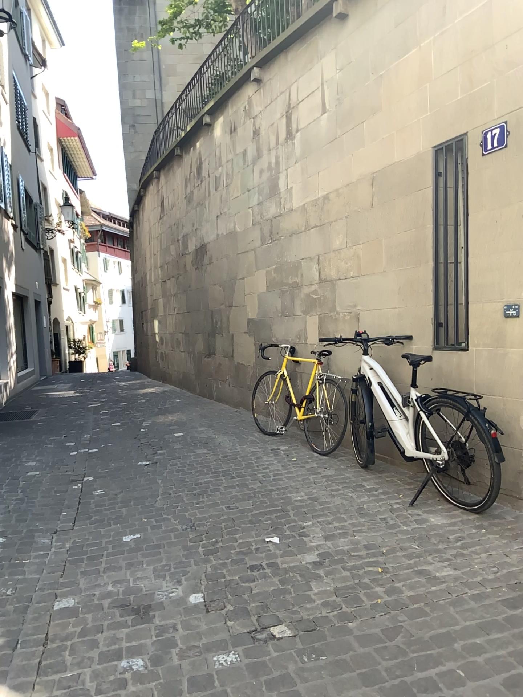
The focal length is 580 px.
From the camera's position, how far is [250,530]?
3.47m

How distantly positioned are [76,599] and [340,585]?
1.26m

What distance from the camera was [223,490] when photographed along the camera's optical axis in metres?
4.30

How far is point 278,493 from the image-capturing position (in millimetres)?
4148

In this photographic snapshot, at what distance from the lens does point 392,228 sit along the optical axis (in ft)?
14.9

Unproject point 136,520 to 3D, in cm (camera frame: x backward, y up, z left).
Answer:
(-380, -113, 82)

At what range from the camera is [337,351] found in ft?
16.2

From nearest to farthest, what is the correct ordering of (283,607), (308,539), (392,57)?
(283,607)
(308,539)
(392,57)

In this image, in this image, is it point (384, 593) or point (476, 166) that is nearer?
point (384, 593)

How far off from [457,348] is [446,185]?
1145 mm

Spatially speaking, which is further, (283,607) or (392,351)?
(392,351)

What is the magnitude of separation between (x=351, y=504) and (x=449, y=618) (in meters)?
1.45

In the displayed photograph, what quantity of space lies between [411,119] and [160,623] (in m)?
3.68

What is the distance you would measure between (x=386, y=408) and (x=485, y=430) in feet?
2.86

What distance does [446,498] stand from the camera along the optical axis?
141 inches

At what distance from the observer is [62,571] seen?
3104 mm

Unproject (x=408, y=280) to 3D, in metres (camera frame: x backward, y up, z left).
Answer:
(-4.40, 0.50, -1.10)

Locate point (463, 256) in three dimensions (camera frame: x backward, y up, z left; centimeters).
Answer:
(-391, 61, -134)

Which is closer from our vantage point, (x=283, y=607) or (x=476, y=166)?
(x=283, y=607)

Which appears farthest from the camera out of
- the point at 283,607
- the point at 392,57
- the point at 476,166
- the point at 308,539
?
the point at 392,57

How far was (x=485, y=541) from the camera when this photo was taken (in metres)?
3.04

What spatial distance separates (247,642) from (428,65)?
3.83 metres

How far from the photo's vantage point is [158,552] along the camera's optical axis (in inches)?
128
